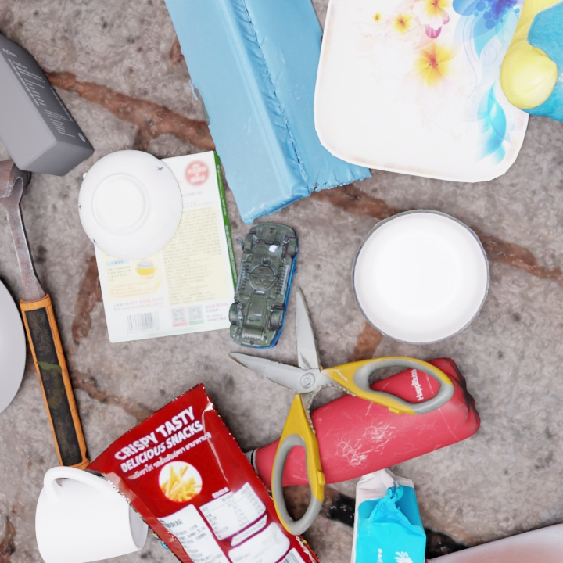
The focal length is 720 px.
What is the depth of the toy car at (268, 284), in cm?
66.7
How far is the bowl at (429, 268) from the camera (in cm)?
63.2
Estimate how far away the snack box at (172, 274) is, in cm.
69.4
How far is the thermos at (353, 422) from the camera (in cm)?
65.5
